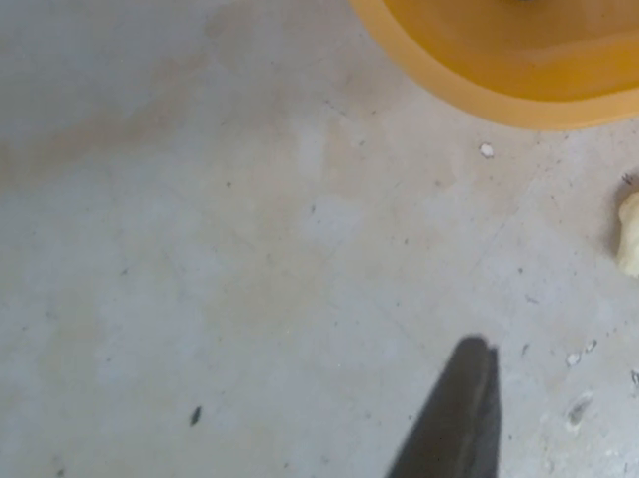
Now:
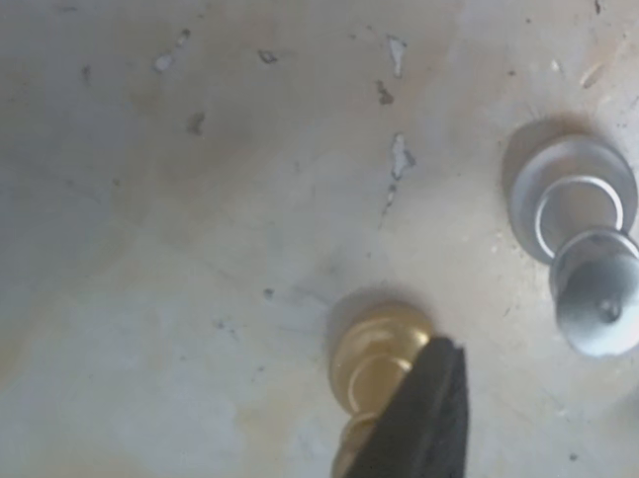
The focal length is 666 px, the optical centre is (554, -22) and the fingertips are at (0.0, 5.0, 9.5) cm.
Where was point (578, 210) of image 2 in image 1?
out of view
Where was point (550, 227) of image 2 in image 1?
out of view
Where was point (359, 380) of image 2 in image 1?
out of view
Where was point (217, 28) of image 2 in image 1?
[614, 346]
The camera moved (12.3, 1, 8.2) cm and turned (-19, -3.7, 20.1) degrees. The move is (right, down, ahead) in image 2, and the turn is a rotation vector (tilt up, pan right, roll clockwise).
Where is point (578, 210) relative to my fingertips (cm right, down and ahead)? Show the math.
Match in image 1: out of view, so can't triangulate
Depth ≈ 13.6 cm
Right of the camera ≈ 0.5 cm
Down from the camera ≈ 4.4 cm
From the fingertips = (right, down, depth) − fingertips = (0.5, 4.4, 13.6) − (0.0, 5.0, 9.5) = (0.5, -0.6, 4.1) cm
Between the fingers? no
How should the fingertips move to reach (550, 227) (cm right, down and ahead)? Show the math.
Match in image 1: out of view, so can't triangulate
Depth ≈ 13.7 cm
Right of the camera ≈ -0.1 cm
Down from the camera ≈ 4.8 cm
From the fingertips = (right, down, depth) − fingertips = (-0.1, 4.8, 13.7) − (0.0, 5.0, 9.5) = (-0.1, -0.2, 4.2) cm
Between the fingers? no
